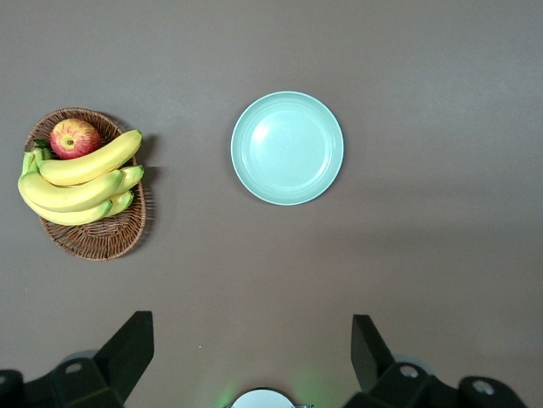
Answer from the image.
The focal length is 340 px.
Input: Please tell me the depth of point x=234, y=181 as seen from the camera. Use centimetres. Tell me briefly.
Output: Maybe 63 centimetres.
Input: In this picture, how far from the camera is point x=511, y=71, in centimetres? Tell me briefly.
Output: That's 59 centimetres.
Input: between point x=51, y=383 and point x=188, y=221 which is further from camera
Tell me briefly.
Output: Point x=188, y=221, by depth.
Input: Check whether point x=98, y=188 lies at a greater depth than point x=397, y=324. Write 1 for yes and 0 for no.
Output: 0
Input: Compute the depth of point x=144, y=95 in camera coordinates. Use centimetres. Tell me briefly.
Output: Roughly 61 centimetres.
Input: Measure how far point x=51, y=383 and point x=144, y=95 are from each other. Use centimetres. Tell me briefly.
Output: Approximately 59 centimetres.
